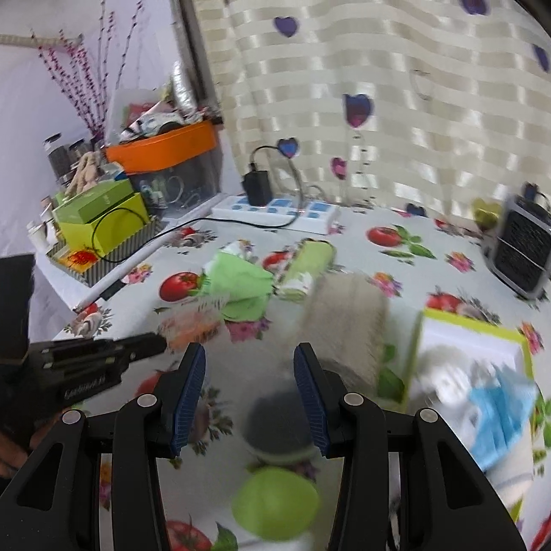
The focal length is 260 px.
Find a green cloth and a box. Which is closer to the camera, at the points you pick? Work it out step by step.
Green cloth: at (233, 278), depth ≈ 27.5 cm
Box: at (84, 207), depth ≈ 38.1 cm
Compare the depths: 27.5 < 38.1
Closer to the camera: green cloth
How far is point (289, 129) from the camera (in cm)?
38.4
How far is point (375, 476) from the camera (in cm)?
4.4
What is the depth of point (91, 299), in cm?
35.6
